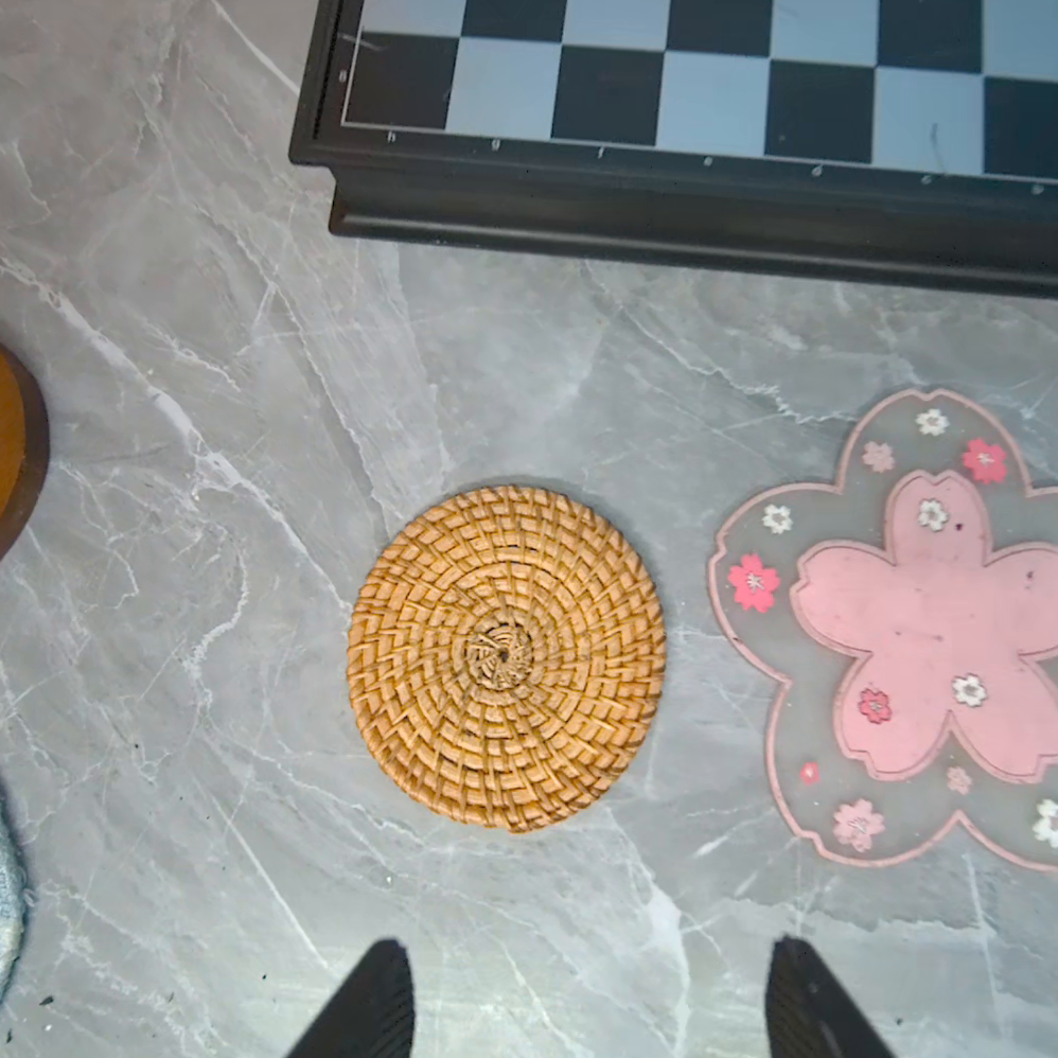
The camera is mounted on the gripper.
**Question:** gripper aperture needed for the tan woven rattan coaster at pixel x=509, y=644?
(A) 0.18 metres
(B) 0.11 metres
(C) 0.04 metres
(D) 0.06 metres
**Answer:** (B)

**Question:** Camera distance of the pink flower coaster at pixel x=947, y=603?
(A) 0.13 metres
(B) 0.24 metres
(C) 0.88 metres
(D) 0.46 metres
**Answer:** (B)

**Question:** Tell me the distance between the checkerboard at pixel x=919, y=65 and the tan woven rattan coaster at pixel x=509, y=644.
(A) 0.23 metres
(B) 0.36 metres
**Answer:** (A)

